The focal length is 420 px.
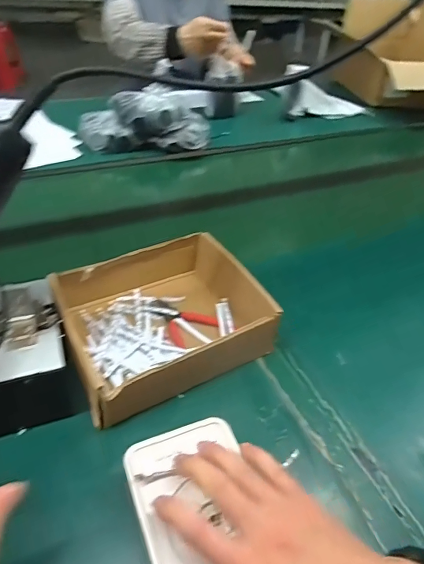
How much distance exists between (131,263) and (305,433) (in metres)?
0.29

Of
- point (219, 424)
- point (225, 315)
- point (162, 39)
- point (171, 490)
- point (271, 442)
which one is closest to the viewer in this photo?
point (171, 490)

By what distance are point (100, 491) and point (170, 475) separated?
125 millimetres

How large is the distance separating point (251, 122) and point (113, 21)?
1.470 ft

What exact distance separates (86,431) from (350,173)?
3.240 feet

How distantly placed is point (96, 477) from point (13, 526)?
0.08m

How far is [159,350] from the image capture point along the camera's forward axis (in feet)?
1.58

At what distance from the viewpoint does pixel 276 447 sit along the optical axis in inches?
16.57

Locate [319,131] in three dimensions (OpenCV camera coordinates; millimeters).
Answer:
(309, -435, 1206)

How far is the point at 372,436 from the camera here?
0.69 m

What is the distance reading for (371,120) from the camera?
46.95 inches

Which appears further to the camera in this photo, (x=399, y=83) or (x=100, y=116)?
(x=399, y=83)

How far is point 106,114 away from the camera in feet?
2.98

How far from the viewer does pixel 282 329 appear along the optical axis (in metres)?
0.83

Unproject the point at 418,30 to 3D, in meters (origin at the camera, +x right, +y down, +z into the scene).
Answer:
(0.724, -0.883, 1.465)

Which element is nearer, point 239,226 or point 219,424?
point 219,424

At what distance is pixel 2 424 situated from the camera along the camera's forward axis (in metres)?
0.40

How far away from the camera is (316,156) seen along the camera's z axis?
4.338ft

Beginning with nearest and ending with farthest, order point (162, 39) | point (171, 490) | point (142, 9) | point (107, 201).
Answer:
point (171, 490)
point (107, 201)
point (162, 39)
point (142, 9)

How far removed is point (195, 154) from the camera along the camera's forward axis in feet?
2.98

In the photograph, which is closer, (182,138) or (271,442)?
(271,442)

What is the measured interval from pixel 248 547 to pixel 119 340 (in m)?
0.28

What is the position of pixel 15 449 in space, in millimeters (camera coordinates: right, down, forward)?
(-187, 160, 400)
